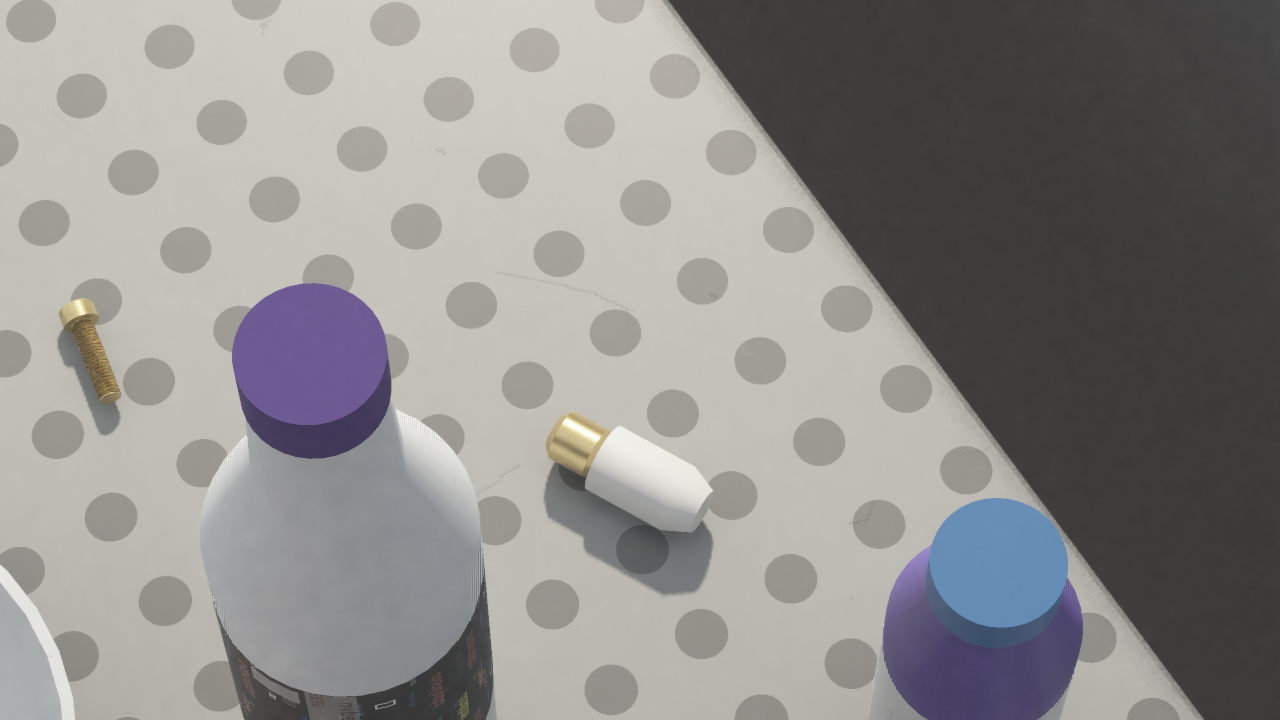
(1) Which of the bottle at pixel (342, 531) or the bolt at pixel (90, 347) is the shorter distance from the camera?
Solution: bottle
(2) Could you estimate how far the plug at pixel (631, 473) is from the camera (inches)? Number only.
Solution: 39.9
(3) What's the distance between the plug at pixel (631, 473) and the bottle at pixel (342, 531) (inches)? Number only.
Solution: 7.4
